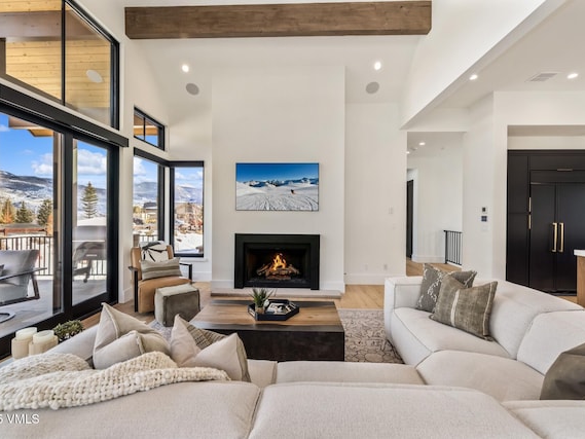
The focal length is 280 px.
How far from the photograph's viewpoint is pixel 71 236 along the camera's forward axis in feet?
11.0

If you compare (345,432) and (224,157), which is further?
(224,157)

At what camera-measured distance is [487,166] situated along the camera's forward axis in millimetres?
4420

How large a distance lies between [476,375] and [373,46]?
4565 mm

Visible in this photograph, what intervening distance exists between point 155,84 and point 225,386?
548 cm

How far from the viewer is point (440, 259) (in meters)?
7.35

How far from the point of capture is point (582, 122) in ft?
13.8

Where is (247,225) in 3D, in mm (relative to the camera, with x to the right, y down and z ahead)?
(-771, 105, 4754)

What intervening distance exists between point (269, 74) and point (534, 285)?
18.1 ft

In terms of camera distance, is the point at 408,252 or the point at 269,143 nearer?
the point at 269,143

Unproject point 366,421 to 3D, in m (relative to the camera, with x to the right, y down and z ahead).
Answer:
(0.20, 0.53, 0.74)

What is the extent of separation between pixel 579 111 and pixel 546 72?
3.90ft

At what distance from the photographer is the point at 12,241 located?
2.70m

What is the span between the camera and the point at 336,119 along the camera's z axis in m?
4.62

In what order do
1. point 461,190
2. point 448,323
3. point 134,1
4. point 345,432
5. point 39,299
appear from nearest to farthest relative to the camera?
point 345,432
point 448,323
point 39,299
point 134,1
point 461,190

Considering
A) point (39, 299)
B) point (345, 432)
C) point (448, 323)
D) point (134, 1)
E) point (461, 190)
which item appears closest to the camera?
point (345, 432)

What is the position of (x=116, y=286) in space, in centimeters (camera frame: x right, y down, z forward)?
(-260, 99, 414)

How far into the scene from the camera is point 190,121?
5.52 meters

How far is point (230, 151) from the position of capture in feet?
15.5

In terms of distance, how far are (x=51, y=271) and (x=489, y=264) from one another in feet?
19.4

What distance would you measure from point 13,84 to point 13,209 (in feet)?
3.78

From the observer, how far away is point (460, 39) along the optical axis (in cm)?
304

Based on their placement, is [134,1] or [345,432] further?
[134,1]
